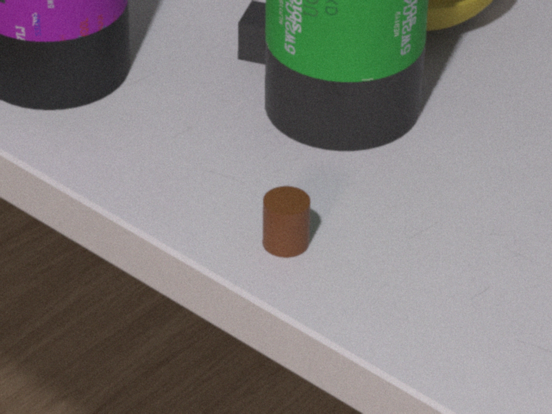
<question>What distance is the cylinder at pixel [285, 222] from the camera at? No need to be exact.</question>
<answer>The cylinder at pixel [285, 222] sits about 96 cm away.</answer>
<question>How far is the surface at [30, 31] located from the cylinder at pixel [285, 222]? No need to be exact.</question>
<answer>About 17 cm apart.</answer>
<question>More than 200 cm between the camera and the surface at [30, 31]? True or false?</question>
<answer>false</answer>
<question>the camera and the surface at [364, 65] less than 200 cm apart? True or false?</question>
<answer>true</answer>
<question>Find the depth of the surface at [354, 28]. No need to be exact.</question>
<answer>Maybe 99 cm.</answer>
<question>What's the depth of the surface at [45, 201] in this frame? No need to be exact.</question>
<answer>The camera is 102 cm from the surface at [45, 201].</answer>
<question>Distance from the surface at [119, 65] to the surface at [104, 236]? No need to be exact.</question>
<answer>Estimated: 10 cm.</answer>
